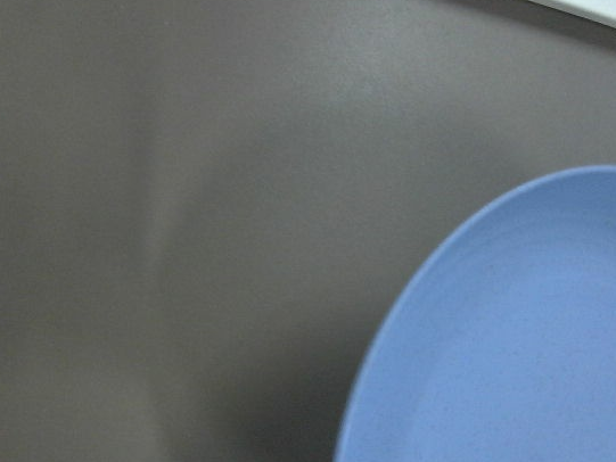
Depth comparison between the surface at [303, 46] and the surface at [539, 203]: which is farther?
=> the surface at [303, 46]
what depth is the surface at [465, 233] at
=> 18.6 cm
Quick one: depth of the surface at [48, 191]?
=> 21.2 cm
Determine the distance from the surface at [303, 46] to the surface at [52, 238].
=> 14.3 cm
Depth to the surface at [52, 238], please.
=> 21.1 cm
